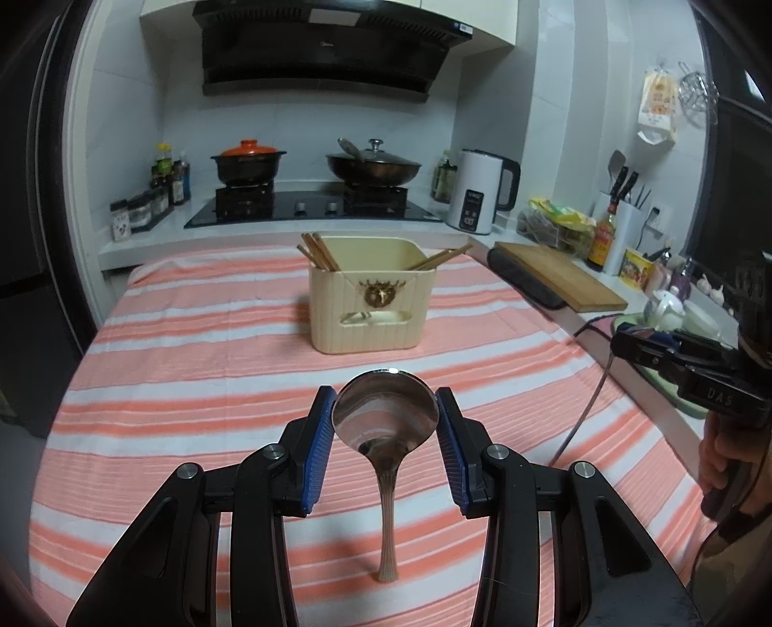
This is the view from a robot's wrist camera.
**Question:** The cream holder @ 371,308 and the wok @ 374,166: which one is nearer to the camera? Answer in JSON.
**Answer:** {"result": "cream holder"}

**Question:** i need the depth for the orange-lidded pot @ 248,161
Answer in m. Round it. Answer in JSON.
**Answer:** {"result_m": 0.72}

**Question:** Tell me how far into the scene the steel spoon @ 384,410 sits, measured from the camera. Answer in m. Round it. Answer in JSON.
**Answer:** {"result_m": 0.11}

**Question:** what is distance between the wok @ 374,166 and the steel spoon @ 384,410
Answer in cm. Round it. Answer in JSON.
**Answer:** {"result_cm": 84}

